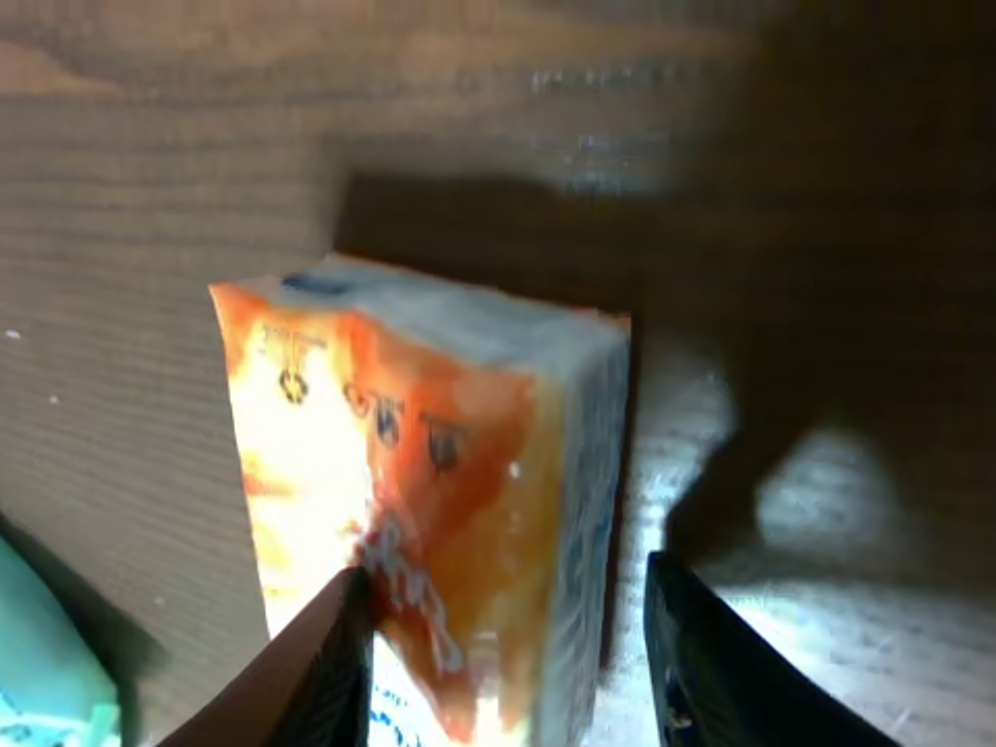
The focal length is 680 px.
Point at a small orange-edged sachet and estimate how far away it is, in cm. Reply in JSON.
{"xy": [430, 391], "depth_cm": 7.3}
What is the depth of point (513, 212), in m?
0.088
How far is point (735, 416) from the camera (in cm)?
8.4
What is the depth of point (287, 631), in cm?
7.2
